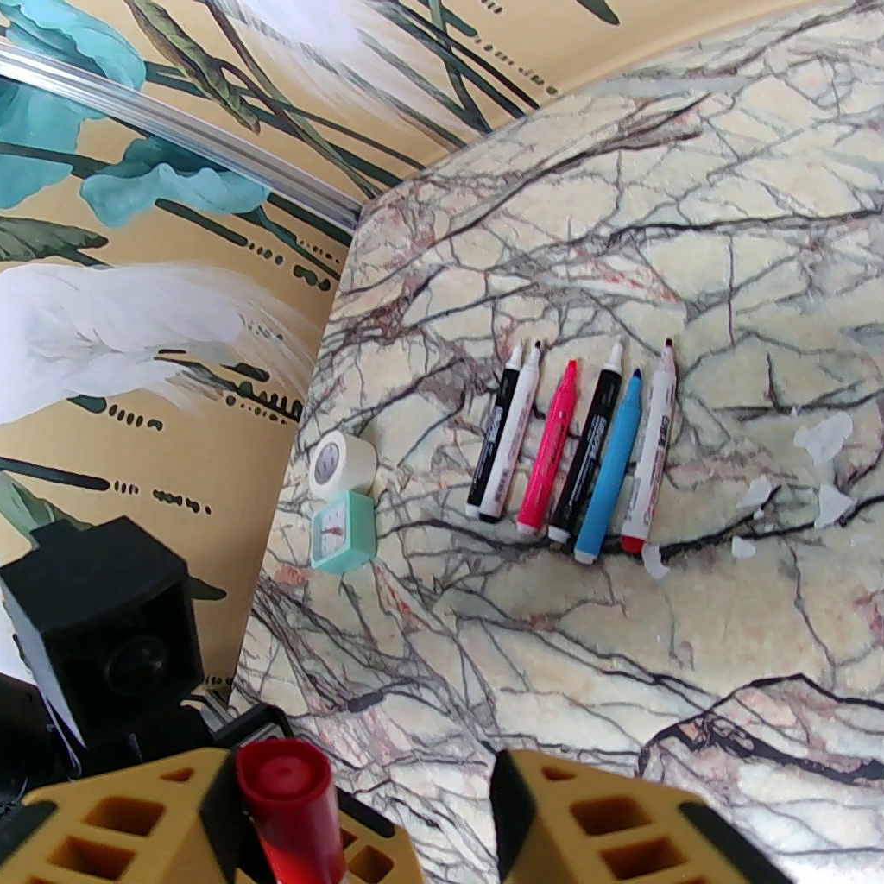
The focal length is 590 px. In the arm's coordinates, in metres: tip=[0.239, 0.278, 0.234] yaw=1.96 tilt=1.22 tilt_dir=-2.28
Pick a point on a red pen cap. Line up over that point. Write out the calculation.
Red pen cap: at (285, 778)
Spot straight below the gripper: (753, 688)
Error right in the image: about -0.010 m
Error up in the image: about -0.009 m
Image right, in the arm's axes = (cos(yaw), sin(yaw)) = (cos(1.96), sin(1.96)) = (-0.379, 0.925)
Image up, in the arm's axes = (-sin(yaw), cos(yaw)) = (-0.925, -0.379)
Move = error right * image right + error up * image up = -0.010 * (-0.379, 0.925) + (-0.009) * (-0.925, -0.379) = (0.012, -0.006) m
Target = tip + move = (0.239, 0.278) + (0.012, -0.006) = (0.251, 0.272) m
Distance to move = sqrt(0.012^2 + (-0.006)^2) = 0.013 m
Lined up before moving (within 0.02 m)? 0.013 < 0.02, so yes
